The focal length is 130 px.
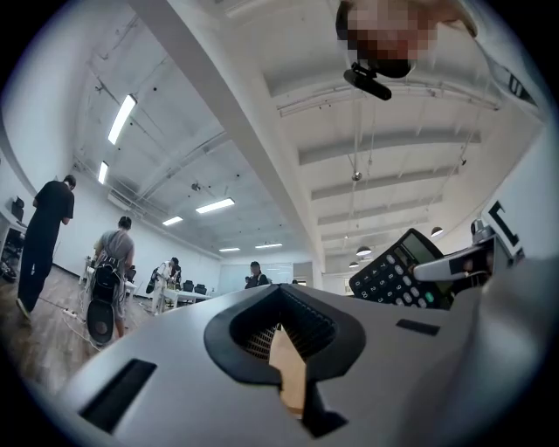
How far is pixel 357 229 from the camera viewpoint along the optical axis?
5.297 metres

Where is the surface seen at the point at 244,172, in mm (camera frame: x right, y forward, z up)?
(-849, 3160, 1238)

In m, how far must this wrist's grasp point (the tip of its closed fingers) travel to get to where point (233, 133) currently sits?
1.202

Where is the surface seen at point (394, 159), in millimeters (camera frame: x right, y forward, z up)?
(2983, 2565, 1605)

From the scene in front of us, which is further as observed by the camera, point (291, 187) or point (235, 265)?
point (235, 265)

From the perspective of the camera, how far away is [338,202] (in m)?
4.153

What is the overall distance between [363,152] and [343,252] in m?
5.717

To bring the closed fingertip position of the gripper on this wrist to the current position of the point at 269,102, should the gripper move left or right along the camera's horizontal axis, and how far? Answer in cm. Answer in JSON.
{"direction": "left", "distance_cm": 13.5}

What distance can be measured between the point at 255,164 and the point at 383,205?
513.3cm

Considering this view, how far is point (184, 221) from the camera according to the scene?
5339mm

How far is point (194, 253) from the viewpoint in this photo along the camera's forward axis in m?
6.142

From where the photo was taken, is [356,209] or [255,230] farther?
[255,230]

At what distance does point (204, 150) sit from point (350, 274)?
7.780m

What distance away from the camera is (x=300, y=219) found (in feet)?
6.987

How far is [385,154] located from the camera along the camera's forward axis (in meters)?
2.466

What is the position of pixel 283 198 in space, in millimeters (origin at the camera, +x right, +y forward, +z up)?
(61, 1675, 293)

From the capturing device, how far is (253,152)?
110.7cm

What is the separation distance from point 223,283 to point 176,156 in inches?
245.51

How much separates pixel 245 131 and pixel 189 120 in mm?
1950

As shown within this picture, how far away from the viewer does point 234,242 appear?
7.342 meters

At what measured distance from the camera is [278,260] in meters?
6.475

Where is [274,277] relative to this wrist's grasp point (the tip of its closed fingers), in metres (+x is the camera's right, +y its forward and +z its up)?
(-0.202, 5.998, -2.665)

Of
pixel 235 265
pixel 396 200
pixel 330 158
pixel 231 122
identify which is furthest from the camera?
pixel 235 265

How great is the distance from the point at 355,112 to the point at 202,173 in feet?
12.062

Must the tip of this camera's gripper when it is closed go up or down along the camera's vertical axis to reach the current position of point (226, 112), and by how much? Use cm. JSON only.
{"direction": "up", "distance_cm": 87.2}

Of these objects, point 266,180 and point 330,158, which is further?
point 330,158

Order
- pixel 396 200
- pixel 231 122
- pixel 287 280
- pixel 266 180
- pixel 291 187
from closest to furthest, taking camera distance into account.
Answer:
pixel 231 122, pixel 266 180, pixel 291 187, pixel 396 200, pixel 287 280
